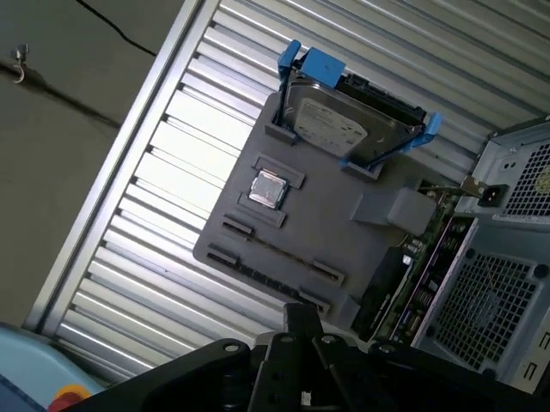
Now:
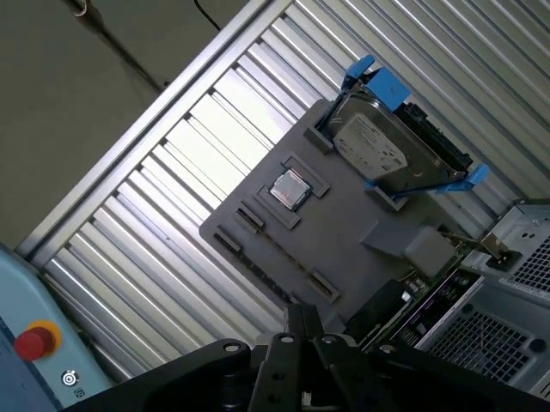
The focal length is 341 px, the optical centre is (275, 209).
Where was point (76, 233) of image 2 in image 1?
[77, 292]
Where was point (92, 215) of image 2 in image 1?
[87, 271]
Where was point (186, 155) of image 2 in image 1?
[159, 186]
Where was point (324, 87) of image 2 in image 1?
[272, 81]
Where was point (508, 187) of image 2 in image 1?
[478, 124]
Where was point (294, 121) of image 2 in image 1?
[253, 123]
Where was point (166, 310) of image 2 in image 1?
[184, 339]
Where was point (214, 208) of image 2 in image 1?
[201, 228]
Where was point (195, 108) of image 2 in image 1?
[154, 138]
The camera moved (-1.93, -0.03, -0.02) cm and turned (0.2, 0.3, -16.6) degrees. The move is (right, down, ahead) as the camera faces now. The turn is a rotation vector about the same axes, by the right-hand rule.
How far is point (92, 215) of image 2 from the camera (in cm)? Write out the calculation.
Match in image 1: (87, 271)
Lens distortion: small
Corrected for the turn = (87, 271) rotated by (-0.2, -0.3, 16.6) degrees = (75, 216)
Disparity in x = 75 − 92 = -17 px
Pixels from centre = 75 − 275 = -200 px
Depth = (focal length × move right − pixels from centre × move ahead) ÷ disparity = (341 × (-1.93) − (-200) × (-0.02)) ÷ (-17) = (-658.13 − 4) ÷ (-17) = -662.13 ÷ (-17) = 38.9 cm
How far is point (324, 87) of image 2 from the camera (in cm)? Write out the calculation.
Match in image 1: (272, 81)
Lens distortion: small
Corrected for the turn = (272, 81) rotated by (-0.2, -0.3, 16.6) degrees = (307, 87)
Disparity in x = 307 − 324 = -17 px
Pixels from centre = 307 − 275 = 32 px
Depth = (focal length × move right − pixels from centre × move ahead) ÷ disparity = (341 × (-1.93) − 32 × (-0.02)) ÷ (-17) = (-658.13 − (-0.64)) ÷ (-17) = -657.49 ÷ (-17) = 38.7 cm
